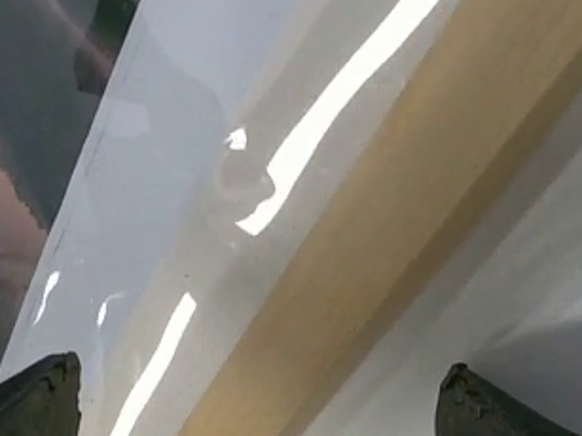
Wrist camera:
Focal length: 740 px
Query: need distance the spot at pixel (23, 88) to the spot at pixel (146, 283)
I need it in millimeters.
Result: 68 mm
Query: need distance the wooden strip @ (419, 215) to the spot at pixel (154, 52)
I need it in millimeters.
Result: 77 mm
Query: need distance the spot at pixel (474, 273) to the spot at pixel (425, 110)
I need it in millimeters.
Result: 30 mm
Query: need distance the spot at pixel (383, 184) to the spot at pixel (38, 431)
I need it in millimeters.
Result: 76 mm
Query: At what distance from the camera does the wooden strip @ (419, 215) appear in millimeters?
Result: 137 mm
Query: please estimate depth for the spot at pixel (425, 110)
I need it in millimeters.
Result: 134 mm
